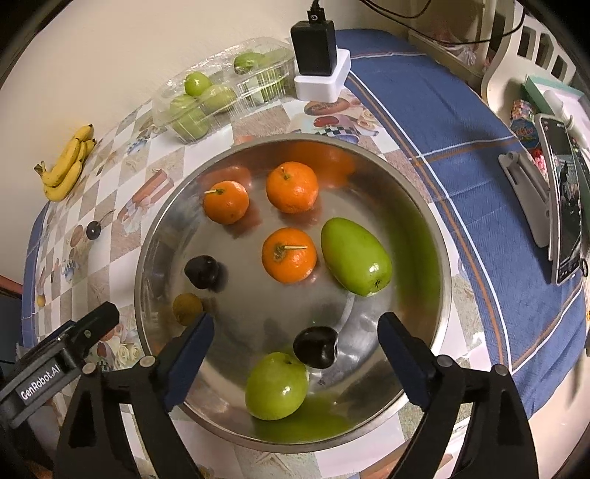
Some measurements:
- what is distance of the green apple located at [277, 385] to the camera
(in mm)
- It's roughly 113 millimeters from the lens.
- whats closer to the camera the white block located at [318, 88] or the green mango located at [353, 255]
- Looks like the green mango.
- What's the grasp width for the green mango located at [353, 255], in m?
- I'd estimate 0.036 meters.
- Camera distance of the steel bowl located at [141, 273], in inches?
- 6.3 inches from the camera.
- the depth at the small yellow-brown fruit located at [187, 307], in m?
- I'd estimate 0.158 meters.
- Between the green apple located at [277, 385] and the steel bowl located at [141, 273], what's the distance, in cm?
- 14.1 centimeters or so.
